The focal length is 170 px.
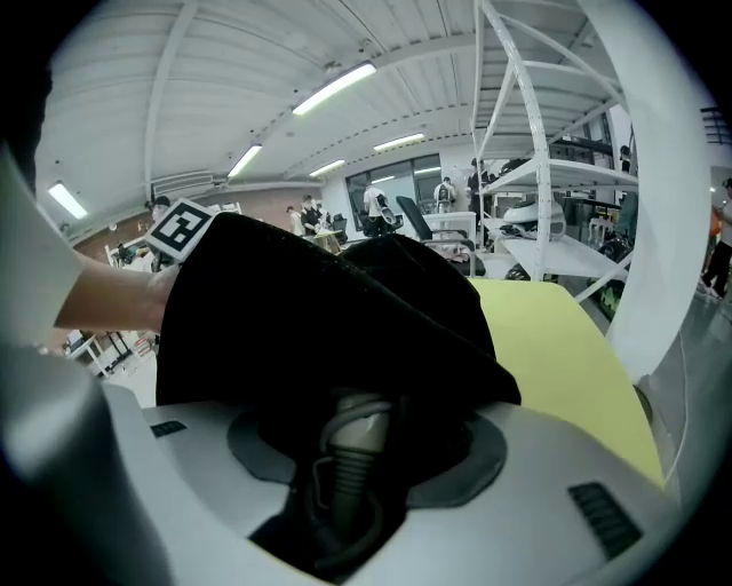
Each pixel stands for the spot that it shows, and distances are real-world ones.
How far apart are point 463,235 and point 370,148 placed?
4.45 m

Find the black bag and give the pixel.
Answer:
(309, 322)

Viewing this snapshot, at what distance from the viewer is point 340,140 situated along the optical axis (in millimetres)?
3285

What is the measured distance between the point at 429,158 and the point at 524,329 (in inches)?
236.36

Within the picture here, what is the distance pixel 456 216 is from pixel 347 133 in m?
3.30

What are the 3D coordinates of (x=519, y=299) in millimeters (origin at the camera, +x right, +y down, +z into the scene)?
(340, 10, 317)

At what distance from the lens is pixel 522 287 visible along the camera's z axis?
1.154 ft

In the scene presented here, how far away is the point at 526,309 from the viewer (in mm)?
282

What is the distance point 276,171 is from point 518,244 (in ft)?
18.95

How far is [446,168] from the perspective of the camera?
4.03 meters

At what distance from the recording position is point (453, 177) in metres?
3.93

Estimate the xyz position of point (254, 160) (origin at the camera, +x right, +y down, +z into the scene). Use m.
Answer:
(-2.639, -3.103, 2.991)

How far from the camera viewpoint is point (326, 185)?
18.118 feet

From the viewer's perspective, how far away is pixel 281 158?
340.0 centimetres

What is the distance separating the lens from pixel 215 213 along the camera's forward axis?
2.85 meters
